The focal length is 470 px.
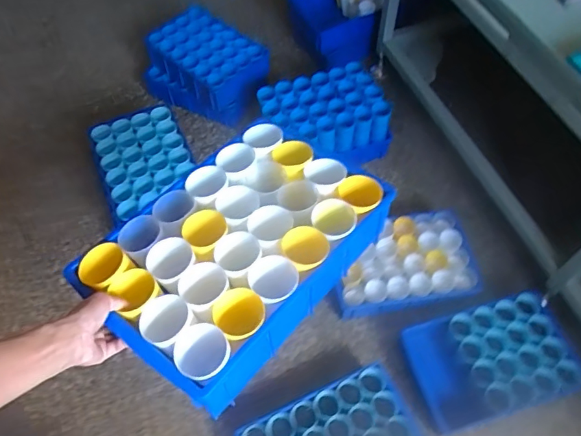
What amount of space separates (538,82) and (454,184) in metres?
0.600

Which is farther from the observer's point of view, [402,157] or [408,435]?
[402,157]

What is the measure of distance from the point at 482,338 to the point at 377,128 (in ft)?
2.220

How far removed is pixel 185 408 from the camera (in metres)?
1.215

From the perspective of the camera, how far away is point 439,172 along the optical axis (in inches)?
64.21

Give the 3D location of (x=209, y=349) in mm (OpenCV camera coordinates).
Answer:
(-95, 155, 556)

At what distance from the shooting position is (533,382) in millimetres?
1158

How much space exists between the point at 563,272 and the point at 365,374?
560 millimetres

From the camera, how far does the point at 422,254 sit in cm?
133.7

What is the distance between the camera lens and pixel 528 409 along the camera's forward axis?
3.702 ft

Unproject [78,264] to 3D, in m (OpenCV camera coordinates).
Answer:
(-0.279, 0.061, 0.622)

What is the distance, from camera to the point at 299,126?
1.416 metres

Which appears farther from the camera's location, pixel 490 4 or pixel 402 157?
pixel 402 157

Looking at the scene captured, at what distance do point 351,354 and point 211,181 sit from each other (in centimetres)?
78.5

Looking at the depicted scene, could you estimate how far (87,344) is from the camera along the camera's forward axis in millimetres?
524

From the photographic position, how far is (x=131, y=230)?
25.91 inches

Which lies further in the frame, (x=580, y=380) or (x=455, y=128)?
(x=455, y=128)

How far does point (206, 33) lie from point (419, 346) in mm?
1210

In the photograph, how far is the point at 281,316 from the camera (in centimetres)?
59.0

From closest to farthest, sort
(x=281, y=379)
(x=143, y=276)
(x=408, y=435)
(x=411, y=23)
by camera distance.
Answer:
1. (x=143, y=276)
2. (x=408, y=435)
3. (x=281, y=379)
4. (x=411, y=23)

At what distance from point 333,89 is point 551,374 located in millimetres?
997

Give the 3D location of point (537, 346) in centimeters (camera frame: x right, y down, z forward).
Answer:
(62.4, 32.4, 119.6)

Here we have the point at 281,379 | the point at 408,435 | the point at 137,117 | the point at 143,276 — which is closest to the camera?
the point at 143,276
